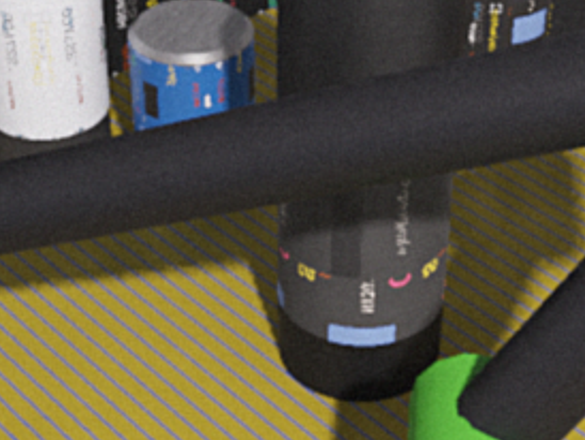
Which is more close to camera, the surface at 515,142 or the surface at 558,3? surface at 515,142
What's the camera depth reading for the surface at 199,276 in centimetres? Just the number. 90.4
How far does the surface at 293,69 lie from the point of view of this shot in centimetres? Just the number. 72.0
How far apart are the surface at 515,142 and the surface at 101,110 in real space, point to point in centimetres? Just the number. 46.2
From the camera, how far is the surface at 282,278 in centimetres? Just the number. 80.7
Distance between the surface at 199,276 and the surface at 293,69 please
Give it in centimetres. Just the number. 21.7
